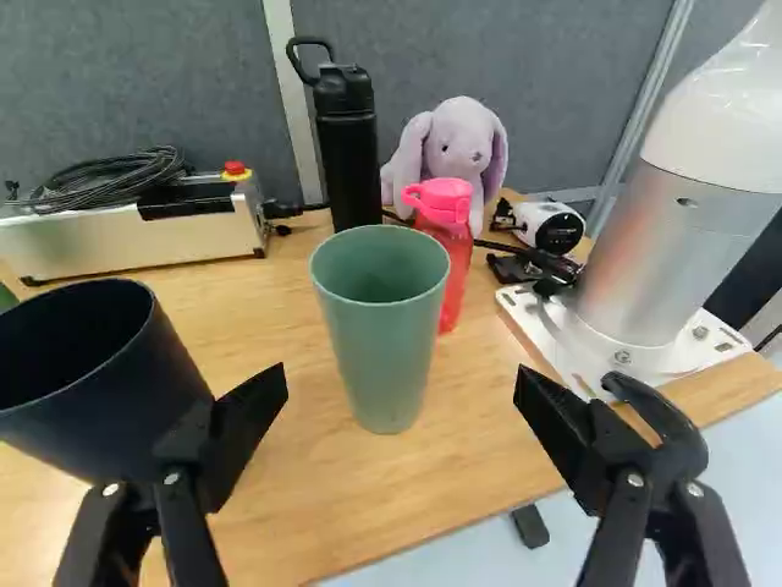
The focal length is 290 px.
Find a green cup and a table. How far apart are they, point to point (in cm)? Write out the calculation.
Green cup: at (383, 332), depth ≈ 16.4 cm
Table: at (403, 502), depth ≈ 22.7 cm
Offset across the image ≈ 14.0 cm
Depth offset = 22.7 − 16.4 = 6.3 cm
Distance = √(offset across the image² + depth offset²) = √(14.0² + 6.3²) = 15.4 cm
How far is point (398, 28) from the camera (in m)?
0.506
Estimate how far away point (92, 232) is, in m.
0.388
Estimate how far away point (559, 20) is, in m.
0.571
